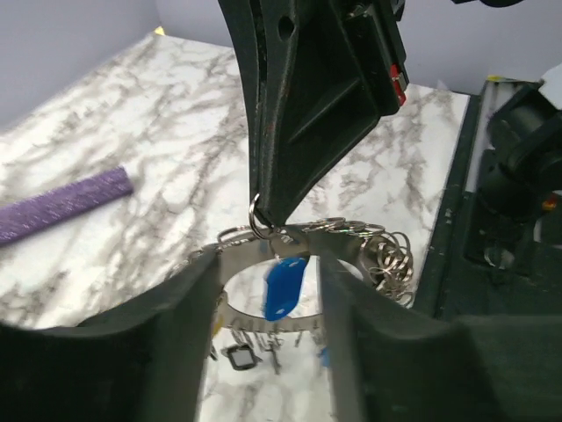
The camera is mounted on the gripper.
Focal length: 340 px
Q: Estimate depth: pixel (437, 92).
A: Roughly 60.2 cm from the viewpoint.
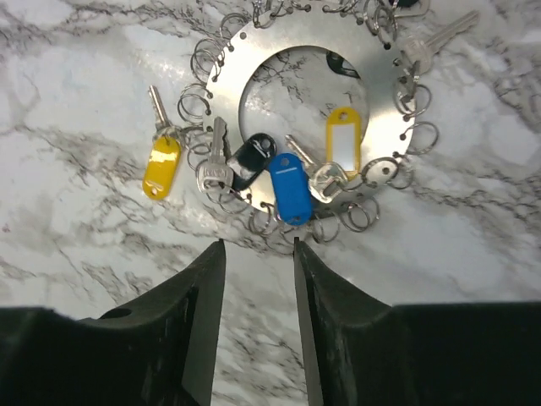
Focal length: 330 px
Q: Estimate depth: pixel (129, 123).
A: Roughly 25.1 cm from the viewpoint.
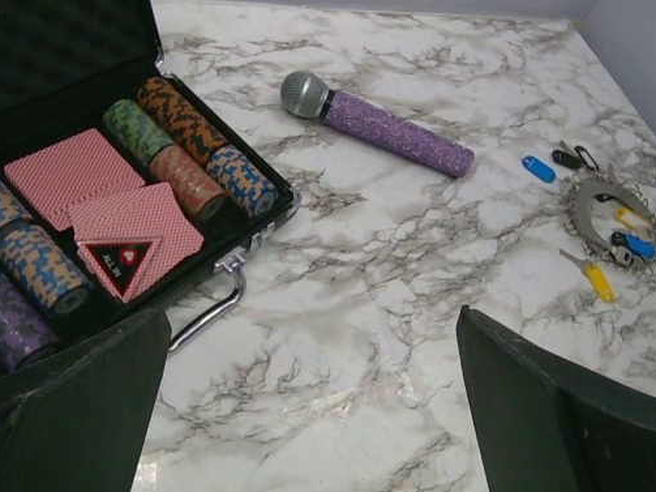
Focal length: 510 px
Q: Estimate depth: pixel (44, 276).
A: Roughly 38.6 cm from the viewpoint.
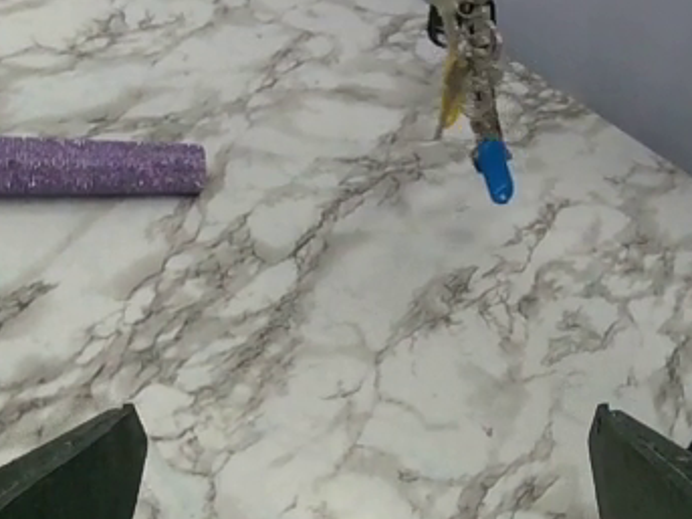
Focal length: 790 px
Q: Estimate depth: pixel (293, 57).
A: Roughly 78.0 cm from the viewpoint.
